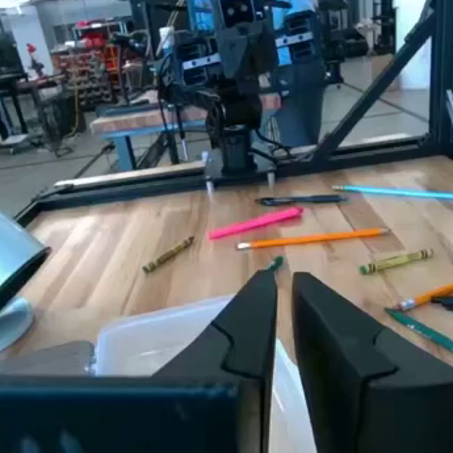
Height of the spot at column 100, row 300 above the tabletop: 0 inches.
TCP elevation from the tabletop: 7 inches.
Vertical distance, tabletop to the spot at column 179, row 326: 1 inch.
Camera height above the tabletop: 10 inches.
